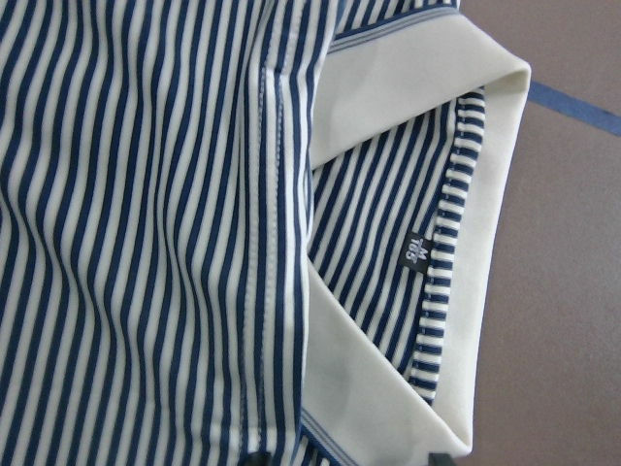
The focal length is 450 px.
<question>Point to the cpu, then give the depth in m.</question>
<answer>I don't see any cpu in this image.</answer>
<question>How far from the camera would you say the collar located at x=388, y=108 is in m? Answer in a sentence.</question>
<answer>In this image, the depth of the collar located at x=388, y=108 is roughly 0.179 meters.</answer>
